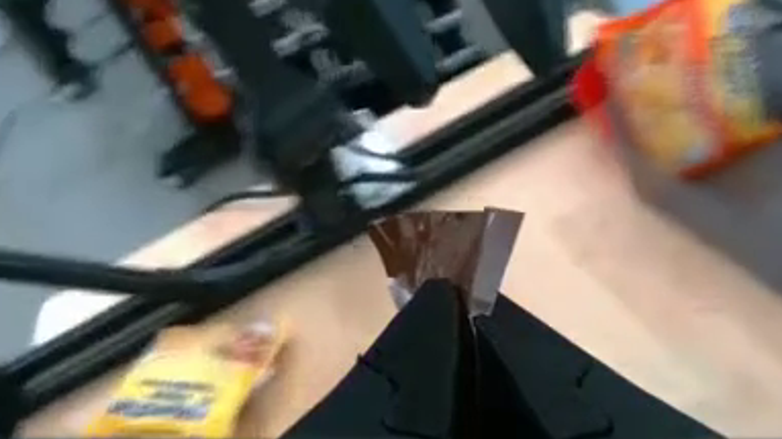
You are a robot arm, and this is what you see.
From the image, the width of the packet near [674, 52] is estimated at 10.7 cm.
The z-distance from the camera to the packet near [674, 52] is 47.3 cm.
